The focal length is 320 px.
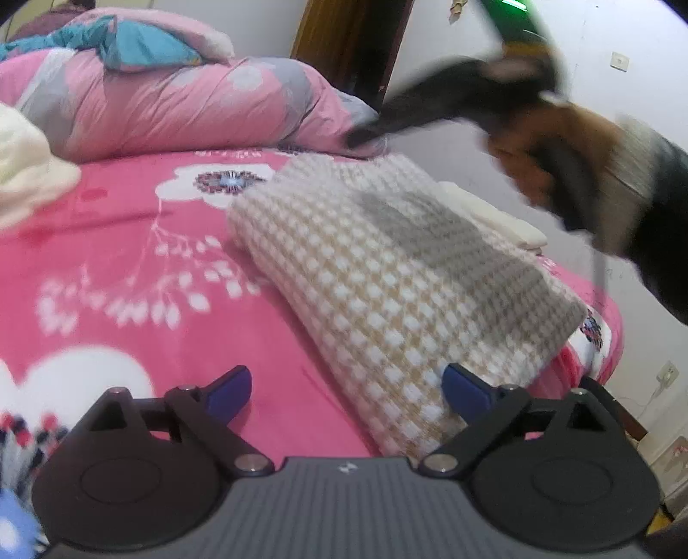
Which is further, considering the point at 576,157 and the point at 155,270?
the point at 155,270

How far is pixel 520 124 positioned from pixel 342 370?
0.192 metres

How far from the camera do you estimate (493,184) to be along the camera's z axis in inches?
55.86

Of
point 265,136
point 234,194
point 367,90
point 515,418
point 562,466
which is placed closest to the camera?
point 562,466

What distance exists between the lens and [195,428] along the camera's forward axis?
73 millimetres

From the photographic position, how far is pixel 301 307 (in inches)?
8.14

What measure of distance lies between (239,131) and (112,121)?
0.310 m

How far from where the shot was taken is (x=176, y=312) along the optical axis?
20.3 cm

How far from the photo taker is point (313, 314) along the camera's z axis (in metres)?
0.196

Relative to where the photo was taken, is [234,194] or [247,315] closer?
[247,315]

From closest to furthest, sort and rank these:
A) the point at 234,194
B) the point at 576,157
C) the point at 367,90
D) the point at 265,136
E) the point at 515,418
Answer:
the point at 515,418
the point at 576,157
the point at 234,194
the point at 265,136
the point at 367,90

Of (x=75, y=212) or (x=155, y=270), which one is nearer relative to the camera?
(x=155, y=270)

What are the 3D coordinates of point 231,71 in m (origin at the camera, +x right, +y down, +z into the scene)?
(-0.271, -0.534, 0.592)

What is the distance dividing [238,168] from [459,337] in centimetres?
54.7

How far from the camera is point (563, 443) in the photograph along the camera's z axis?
58mm

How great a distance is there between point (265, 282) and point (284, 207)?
0.064m

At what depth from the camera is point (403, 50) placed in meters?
1.698

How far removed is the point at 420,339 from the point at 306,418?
0.075 metres

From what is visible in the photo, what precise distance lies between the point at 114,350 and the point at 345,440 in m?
0.147

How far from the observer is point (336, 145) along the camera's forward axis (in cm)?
91.8

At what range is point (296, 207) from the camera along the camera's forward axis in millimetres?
236

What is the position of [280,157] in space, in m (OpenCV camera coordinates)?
(-0.160, -0.339, 0.726)

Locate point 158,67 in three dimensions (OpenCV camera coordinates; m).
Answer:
(-0.377, -0.460, 0.441)
